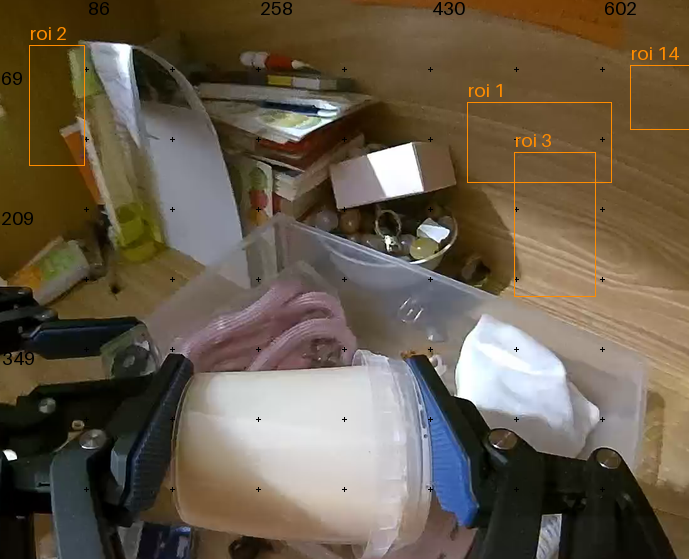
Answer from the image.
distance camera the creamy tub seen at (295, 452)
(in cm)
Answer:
8.5
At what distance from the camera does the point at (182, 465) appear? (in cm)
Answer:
8.5
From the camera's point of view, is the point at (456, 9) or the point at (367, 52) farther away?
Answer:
point at (367, 52)
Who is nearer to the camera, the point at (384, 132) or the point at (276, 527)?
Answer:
point at (276, 527)
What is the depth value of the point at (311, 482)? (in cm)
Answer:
8.2
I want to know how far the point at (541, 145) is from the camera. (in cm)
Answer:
24.5
